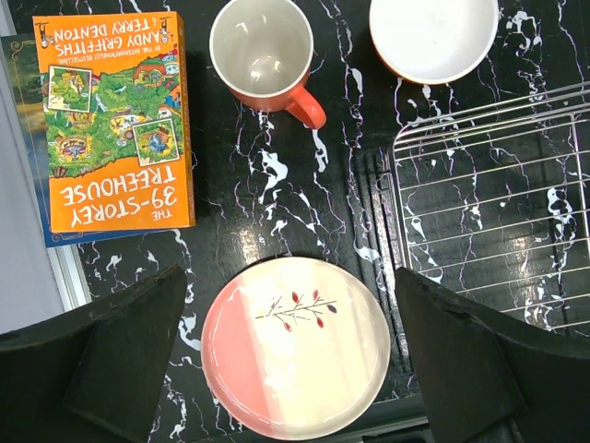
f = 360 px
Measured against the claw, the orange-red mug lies left.
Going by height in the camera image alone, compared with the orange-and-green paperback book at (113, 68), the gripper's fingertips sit lower.
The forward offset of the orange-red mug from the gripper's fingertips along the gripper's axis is 27 centimeters.
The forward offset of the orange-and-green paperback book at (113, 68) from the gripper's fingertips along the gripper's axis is 24 centimeters.
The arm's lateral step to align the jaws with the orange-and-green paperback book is 17 centimeters left.
